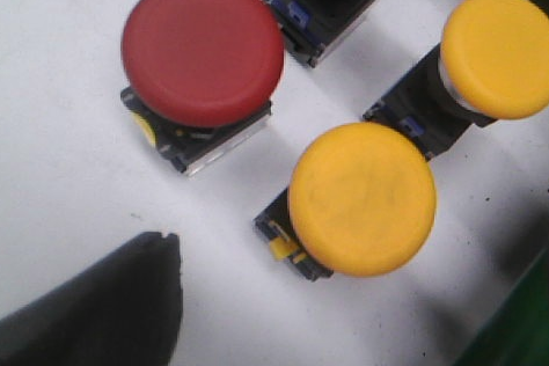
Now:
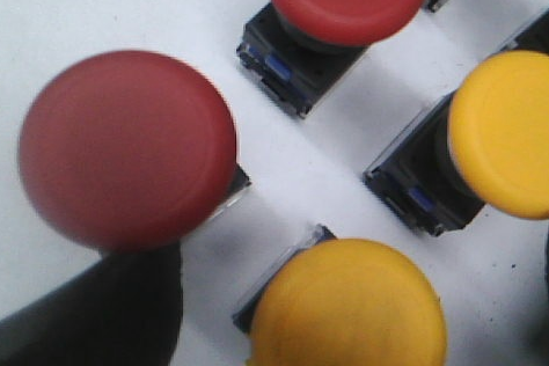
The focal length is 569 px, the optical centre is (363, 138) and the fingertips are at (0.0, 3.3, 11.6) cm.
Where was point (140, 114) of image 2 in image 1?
[213, 19]
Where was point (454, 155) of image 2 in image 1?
[444, 70]
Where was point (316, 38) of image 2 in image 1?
out of view
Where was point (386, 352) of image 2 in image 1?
[392, 204]
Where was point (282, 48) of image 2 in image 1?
out of view
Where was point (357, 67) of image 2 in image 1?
[360, 25]
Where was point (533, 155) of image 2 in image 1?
[506, 68]
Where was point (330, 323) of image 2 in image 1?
[350, 179]
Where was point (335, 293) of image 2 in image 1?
[354, 157]
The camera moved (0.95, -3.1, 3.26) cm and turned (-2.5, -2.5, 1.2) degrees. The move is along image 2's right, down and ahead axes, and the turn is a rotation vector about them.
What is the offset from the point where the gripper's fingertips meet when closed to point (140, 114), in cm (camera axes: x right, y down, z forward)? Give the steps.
Same point in image 1: (213, 19)
Lens distortion: small
With the camera's turn undone = (213, 19) rotated by (2.5, 2.5, -1.2) degrees = (235, -3)
Shift in y = -3 - 114 = -117 px
Pixels from centre = -3 - 138 = -141 px
Depth = (focal length × move down - pixels from centre × move ahead) / shift = (569 × (-3.1) - (-141) × 3.26) / (-117) = (-1763.9 - (-459.66)) / (-117) = -1304.24 / (-117) = 11.1 cm
Right of the camera = (x - centre x) × depth / focal length = (140 - 363) × 11.1 / 569 = -4.4 cm
Down from the camera = (y - centre y) × depth / focal length = (114 - 138) × 11.1 / 569 = -0.5 cm
Offset = (right, down, depth) - fingertips = (-4.4, -0.5, 11.1) - (0.0, 3.3, 11.6) = (-4.4, -3.8, -0.5) cm
Would the fingertips close on that exact spot? no
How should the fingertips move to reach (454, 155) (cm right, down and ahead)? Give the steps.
Same point in image 1: (444, 70)
Lens distortion: small
With the camera's turn undone = (444, 70) rotated by (2.5, 2.5, -1.2) degrees = (468, 42)
Shift in y = 42 - 155 = -113 px
Pixels from centre = 42 - 138 = -96 px
Depth = (focal length × move down - pixels from centre × move ahead) / shift = (569 × (-3.1) - (-96) × 3.26) / (-113) = (-1763.9 - (-312.96)) / (-113) = -1450.94 / (-113) = 12.8 cm
Right of the camera = (x - centre x) × depth / focal length = (454 - 363) × 12.8 / 569 = 2.0 cm
Down from the camera = (y - centre y) × depth / focal length = (155 - 138) × 12.8 / 569 = 0.4 cm
Offset = (right, down, depth) - fingertips = (2.0, 0.4, 12.8) - (0.0, 3.3, 11.6) = (2.0, -2.9, 1.2) cm
Would the fingertips close on that exact spot? no
